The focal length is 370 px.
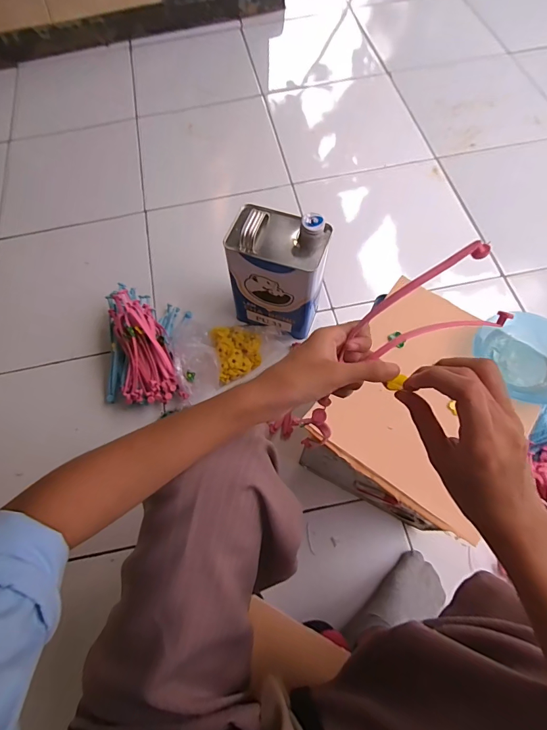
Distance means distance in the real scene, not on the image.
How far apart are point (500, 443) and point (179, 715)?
361mm

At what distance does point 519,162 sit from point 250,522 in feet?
4.32

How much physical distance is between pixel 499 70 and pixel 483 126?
245mm

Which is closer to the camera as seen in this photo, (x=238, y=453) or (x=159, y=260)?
(x=238, y=453)

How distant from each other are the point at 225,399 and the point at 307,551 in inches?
18.57

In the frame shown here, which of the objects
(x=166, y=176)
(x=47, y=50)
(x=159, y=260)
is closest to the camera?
(x=159, y=260)

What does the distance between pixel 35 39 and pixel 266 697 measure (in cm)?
173.3

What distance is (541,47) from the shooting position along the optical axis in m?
1.24

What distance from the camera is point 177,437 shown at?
0.28 m

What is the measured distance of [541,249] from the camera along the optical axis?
1.17 meters

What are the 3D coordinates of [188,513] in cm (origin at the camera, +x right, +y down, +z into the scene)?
(-7.1, 12.2, 30.3)

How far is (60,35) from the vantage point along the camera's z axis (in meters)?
1.14

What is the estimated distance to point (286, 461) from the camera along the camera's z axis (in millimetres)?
699

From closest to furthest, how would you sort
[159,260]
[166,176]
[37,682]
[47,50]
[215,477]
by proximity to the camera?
1. [215,477]
2. [37,682]
3. [159,260]
4. [166,176]
5. [47,50]

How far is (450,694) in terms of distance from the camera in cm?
32.3

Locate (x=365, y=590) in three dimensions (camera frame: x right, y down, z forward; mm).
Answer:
(146, 364, 616)

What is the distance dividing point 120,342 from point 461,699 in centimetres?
66.9

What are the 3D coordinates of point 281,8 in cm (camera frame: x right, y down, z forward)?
(2.1, -122.9, 126.9)

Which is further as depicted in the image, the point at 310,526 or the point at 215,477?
the point at 310,526

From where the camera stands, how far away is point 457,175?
1254 mm

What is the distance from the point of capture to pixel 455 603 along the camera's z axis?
49.0cm

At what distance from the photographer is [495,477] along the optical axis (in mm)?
233

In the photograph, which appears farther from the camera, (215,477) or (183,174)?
(183,174)
